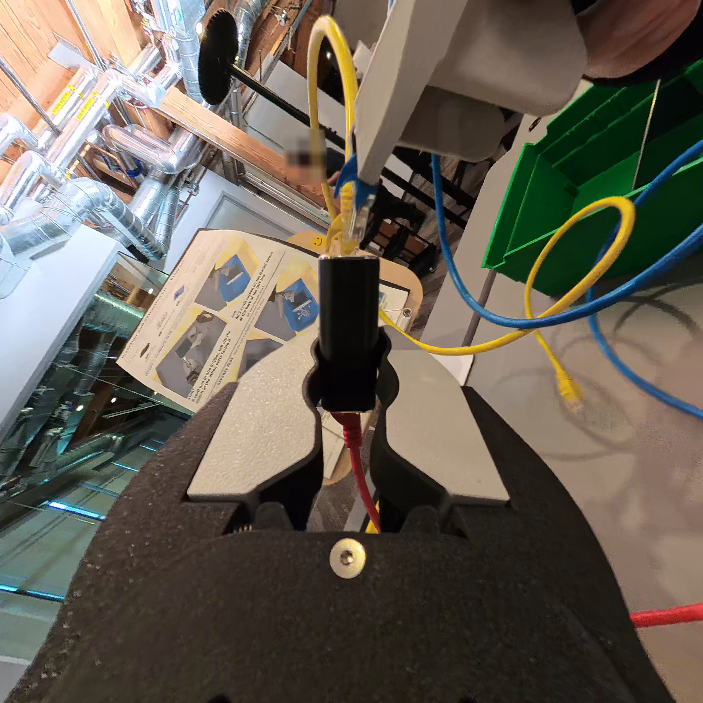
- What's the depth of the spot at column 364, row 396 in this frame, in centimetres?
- About 11.1 cm.
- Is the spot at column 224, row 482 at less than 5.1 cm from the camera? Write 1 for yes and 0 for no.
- 0
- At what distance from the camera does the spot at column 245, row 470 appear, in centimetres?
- About 6.7 cm.
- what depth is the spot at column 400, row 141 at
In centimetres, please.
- About 12.1 cm.
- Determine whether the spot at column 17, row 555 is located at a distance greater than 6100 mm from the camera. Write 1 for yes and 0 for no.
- 0
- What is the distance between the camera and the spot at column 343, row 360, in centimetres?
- About 10.7 cm.
